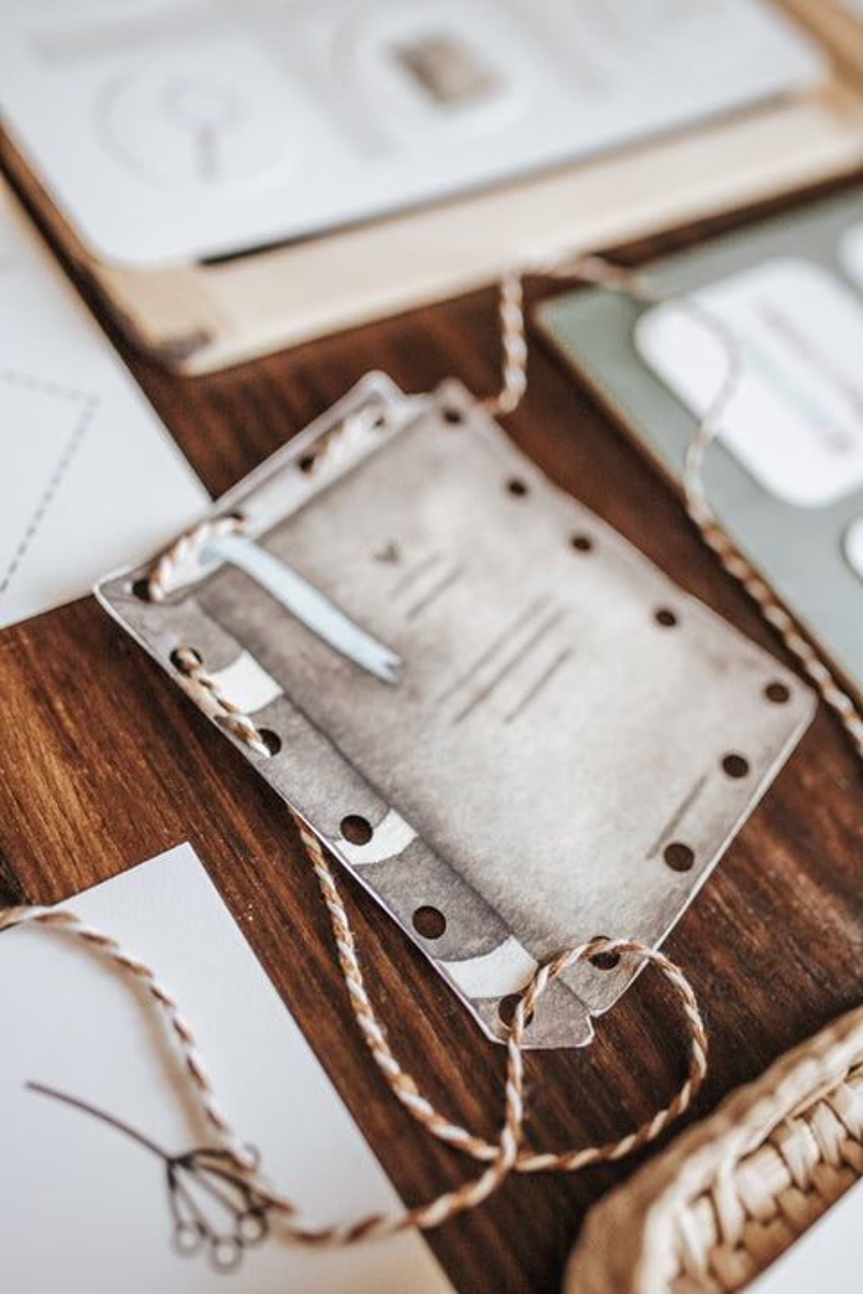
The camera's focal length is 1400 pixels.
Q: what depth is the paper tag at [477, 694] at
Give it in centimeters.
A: 24.3 cm
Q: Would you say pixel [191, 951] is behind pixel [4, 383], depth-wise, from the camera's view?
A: No
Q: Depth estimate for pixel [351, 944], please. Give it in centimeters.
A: 22.3 cm
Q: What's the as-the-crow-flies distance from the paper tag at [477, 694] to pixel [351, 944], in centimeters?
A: 4.8 cm
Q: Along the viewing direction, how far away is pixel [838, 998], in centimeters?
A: 23.4 cm
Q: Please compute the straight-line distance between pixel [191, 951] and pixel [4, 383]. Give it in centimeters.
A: 11.6 cm
